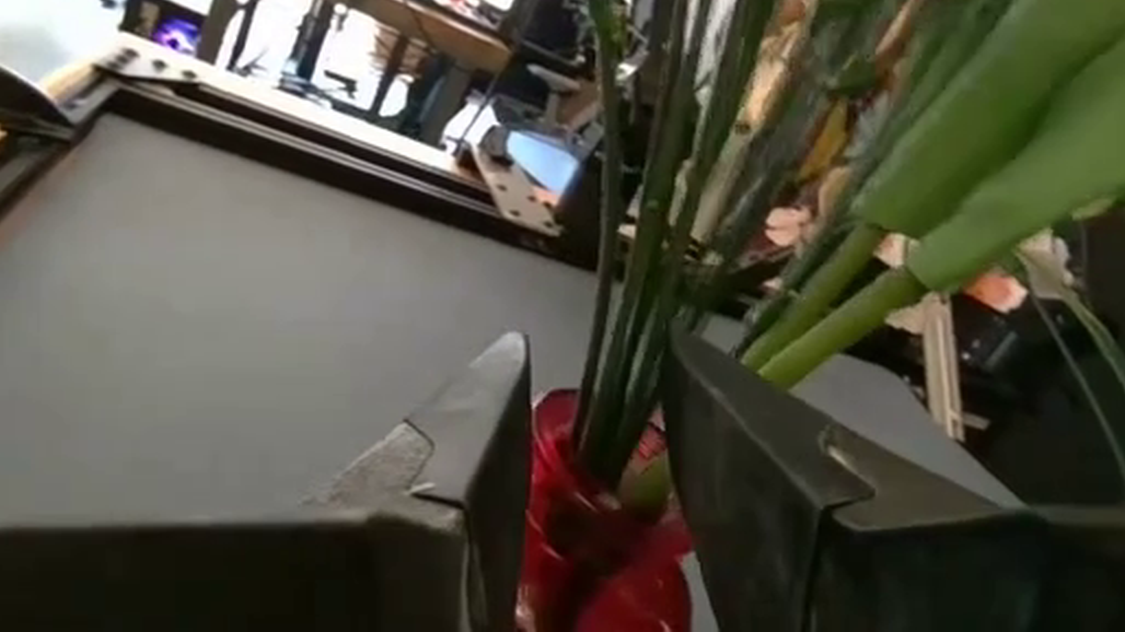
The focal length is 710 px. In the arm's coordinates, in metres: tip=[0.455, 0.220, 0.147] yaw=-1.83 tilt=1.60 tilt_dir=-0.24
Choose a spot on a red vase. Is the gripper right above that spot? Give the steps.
Red vase: pixel (600, 565)
Where the gripper would land: (538, 483)
Gap right in the picture ≈ 0.014 m
Gap up in the picture ≈ -0.005 m
Picture right, in the arm's axes = (cos(yaw), sin(yaw)) = (cos(-1.83), sin(-1.83)) = (-0.256, -0.967)
Picture up, in the arm's axes = (-sin(yaw), cos(yaw)) = (0.967, -0.256)
Move = gap right · picture right + gap up · picture up = 0.014 · (-0.256, -0.967) + (-0.005) · (0.967, -0.256) = (-0.008, -0.012) m
New position = tip + move = (0.455, 0.220) + (-0.008, -0.012) = (0.447, 0.208) m
Distance to move = √((-0.008)² + (-0.012)²) = 0.014 m
Lined up (within 0.02 m)? 0.014 < 0.02, so yes
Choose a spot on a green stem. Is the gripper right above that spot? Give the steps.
Green stem: pixel (898, 291)
Where the gripper would land: (538, 483)
Gap right in the picture ≈ 0.031 m
Gap up in the picture ≈ -0.007 m (measured parallel to the ground, though from here the point appears above the landing spot)
Picture right, in the arm's axes = (cos(yaw), sin(yaw)) = (cos(-1.83), sin(-1.83)) = (-0.256, -0.967)
Picture up, in the arm's axes = (-sin(yaw), cos(yaw)) = (0.967, -0.256)
Move = gap right · picture right + gap up · picture up = 0.031 · (-0.256, -0.967) + (-0.007) · (0.967, -0.256) = (-0.015, -0.028) m
New position = tip + move = (0.455, 0.220) + (-0.015, -0.028) = (0.440, 0.192) m
Distance to move = √((-0.015)² + (-0.028)²) = 0.032 m
Lined up (within 0.02 m)? 0.032 ≥ 0.02, so no
